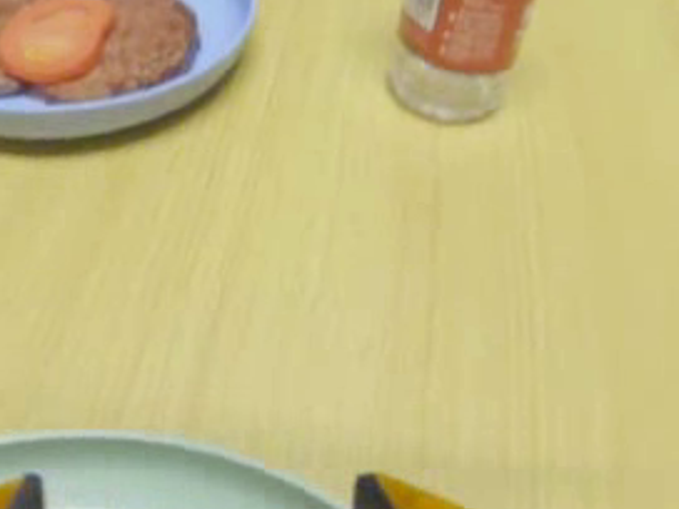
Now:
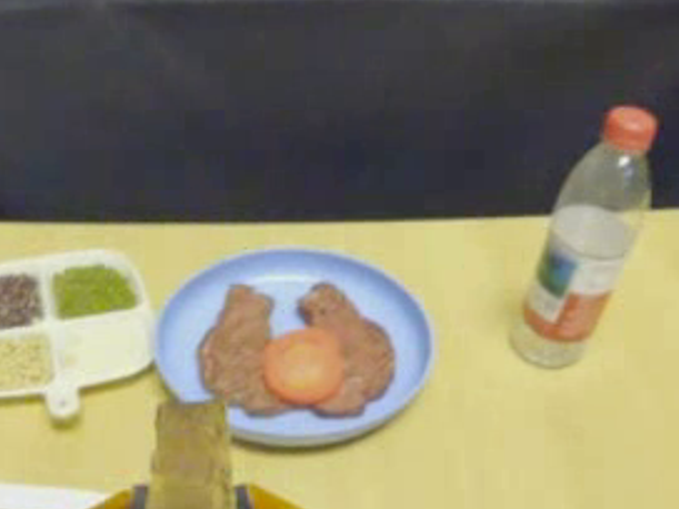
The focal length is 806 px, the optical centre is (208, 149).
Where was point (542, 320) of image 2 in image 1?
[419, 30]
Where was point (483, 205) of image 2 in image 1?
out of view
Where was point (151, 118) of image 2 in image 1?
out of view
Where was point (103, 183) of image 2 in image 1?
out of view
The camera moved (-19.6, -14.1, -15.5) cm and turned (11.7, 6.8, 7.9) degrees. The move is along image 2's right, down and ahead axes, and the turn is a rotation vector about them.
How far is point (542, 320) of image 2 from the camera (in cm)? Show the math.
Same point in image 1: (419, 30)
Lens distortion: too large to triangulate
Depth by eye ~ 54.3 cm
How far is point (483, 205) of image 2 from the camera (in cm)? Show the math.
Same point in image 1: out of view, so can't triangulate
Depth by eye ~ 87.1 cm
